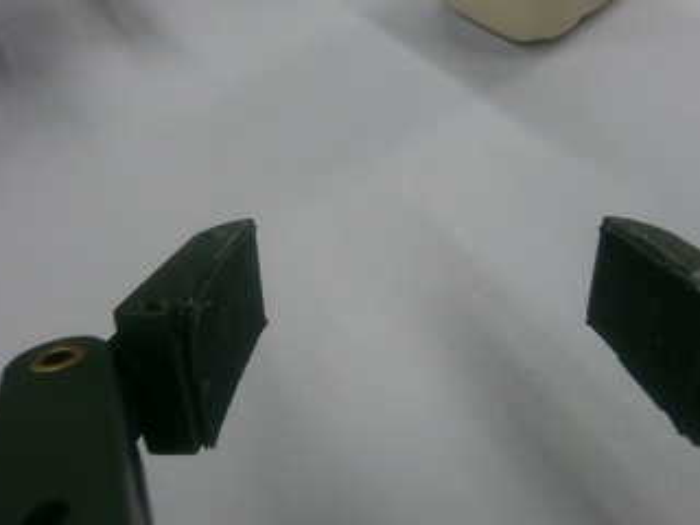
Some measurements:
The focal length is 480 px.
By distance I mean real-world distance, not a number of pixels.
> How far from pixel (x=344, y=75) is pixel (x=453, y=486)?
About 7.6 in
> What depth does the camera see pixel (x=539, y=370) at?
About 5.6 in
> Length of the straight line joining pixel (x=539, y=370) and pixel (x=390, y=298)?
About 2.2 in
> Let me check the distance from pixel (x=160, y=327) to pixel (x=40, y=392).
About 0.6 in
